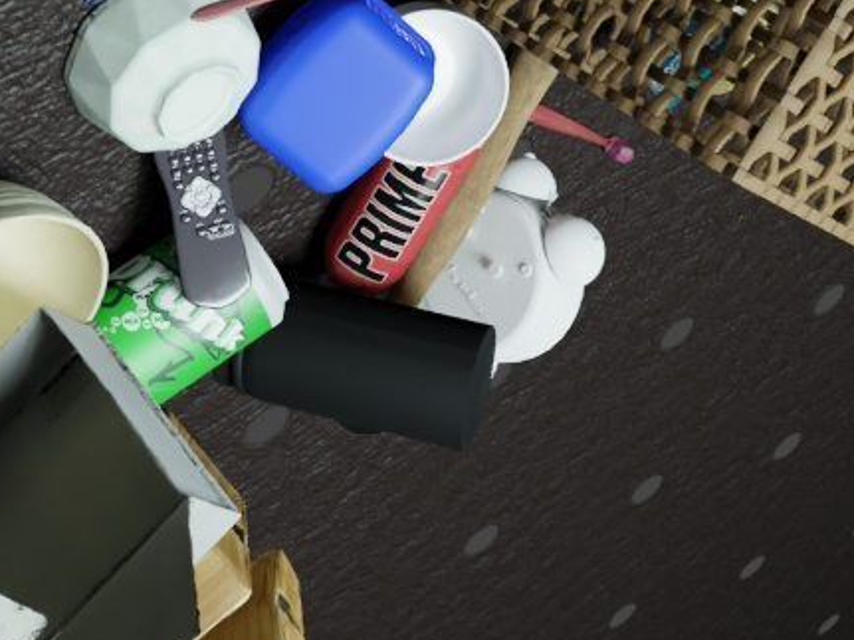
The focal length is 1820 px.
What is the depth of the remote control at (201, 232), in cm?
111.8
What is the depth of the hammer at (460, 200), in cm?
129.4
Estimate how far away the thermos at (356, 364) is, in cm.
123.2
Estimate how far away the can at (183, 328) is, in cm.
116.7
